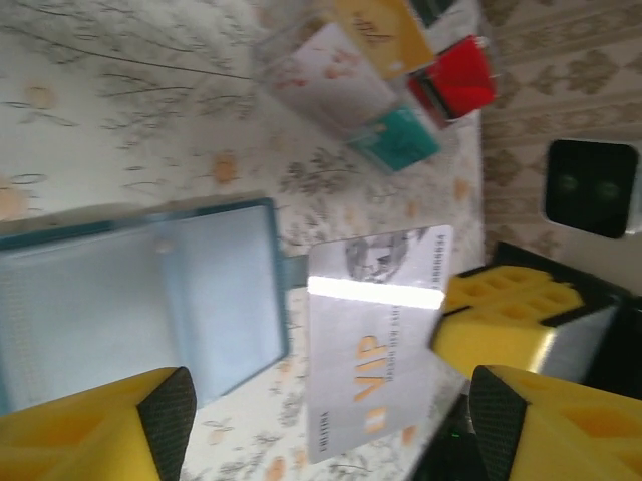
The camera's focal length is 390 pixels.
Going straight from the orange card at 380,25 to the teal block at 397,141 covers 10.3 centimetres.
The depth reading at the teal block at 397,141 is 32.7 centimetres.
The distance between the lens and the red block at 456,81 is 31.1 centimetres.
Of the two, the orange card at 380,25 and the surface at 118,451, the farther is the orange card at 380,25.
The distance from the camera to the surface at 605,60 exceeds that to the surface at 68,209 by 44.8 centimetres.
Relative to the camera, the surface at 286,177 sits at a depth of 26.1 centimetres.
